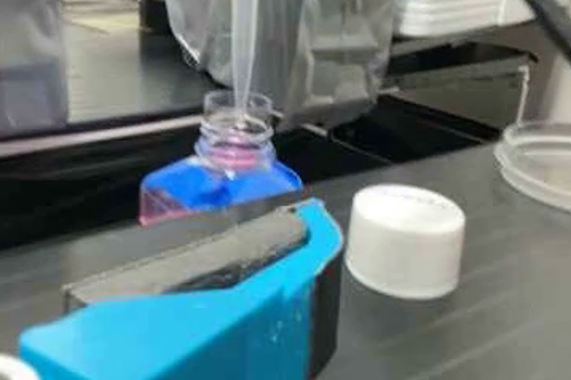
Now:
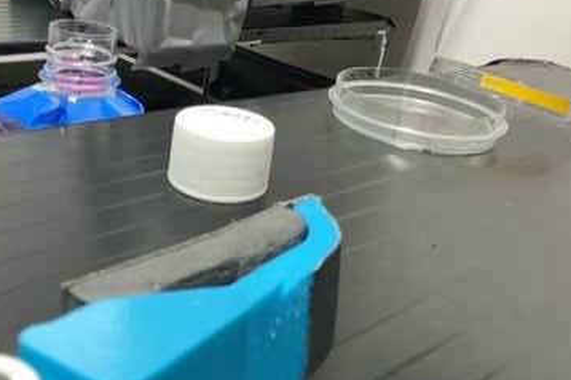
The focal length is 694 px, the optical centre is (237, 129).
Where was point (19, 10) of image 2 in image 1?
[158, 72]
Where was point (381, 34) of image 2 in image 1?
[523, 70]
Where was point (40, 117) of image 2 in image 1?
[201, 196]
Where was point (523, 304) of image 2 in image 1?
out of view
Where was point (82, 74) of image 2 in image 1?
[237, 147]
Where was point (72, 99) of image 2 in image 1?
[229, 175]
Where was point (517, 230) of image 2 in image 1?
out of view
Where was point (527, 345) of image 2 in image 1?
out of view
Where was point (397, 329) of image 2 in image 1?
out of view
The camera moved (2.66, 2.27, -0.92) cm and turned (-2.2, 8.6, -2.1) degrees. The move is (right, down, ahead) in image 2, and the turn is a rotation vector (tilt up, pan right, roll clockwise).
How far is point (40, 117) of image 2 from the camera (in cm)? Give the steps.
In image 1: (201, 196)
Lens distortion: small
With the camera's turn undone = (201, 196) rotated by (2.2, -8.6, 2.1) degrees = (93, 167)
Parallax in x = 93 − 40 = 53 px
Pixels from centre = 93 − 237 = -144 px
Depth = (focal length × move right − pixels from centre × move ahead) / parallax = (694 × 2.66 − (-144) × (-0.92)) / 53 = (1846.04 − 132.48) / 53 = 1713.56 / 53 = 32.3 cm
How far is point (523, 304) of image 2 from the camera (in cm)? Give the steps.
In image 1: out of view, so can't triangulate
Depth ≈ 21.6 cm
